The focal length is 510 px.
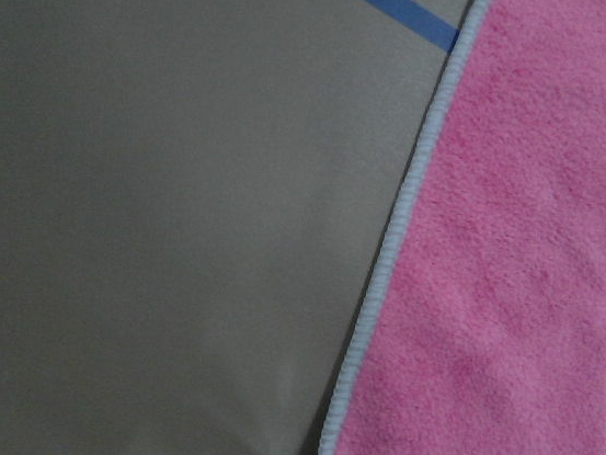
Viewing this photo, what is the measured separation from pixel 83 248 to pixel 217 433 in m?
0.069

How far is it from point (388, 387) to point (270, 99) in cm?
10.3

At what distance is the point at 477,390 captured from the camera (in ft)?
0.580

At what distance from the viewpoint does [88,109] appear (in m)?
0.151

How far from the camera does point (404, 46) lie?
0.183 metres

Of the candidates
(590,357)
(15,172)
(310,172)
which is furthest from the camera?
(590,357)

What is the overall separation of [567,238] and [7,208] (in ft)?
0.628

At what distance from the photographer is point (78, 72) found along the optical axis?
15.1 centimetres

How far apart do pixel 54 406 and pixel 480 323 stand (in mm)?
140

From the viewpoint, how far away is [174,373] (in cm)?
15.3

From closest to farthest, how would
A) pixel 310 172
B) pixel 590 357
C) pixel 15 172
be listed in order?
1. pixel 15 172
2. pixel 310 172
3. pixel 590 357

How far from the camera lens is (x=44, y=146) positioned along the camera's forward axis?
14.7 cm

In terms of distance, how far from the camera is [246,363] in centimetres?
15.9

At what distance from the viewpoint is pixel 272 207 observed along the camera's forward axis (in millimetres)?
165

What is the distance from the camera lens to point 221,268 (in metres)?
0.159

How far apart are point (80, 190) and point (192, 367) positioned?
62mm

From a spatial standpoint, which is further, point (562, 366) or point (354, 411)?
point (562, 366)

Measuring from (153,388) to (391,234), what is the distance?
0.091m

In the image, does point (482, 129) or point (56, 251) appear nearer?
point (56, 251)

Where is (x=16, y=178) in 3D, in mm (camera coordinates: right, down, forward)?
(-80, -14, 145)

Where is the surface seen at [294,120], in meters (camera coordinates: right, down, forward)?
(-0.003, -0.035, 0.169)

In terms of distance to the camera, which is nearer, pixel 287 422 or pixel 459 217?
pixel 287 422

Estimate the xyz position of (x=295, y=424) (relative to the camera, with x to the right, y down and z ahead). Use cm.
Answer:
(-0.2, 6.4, 16.2)
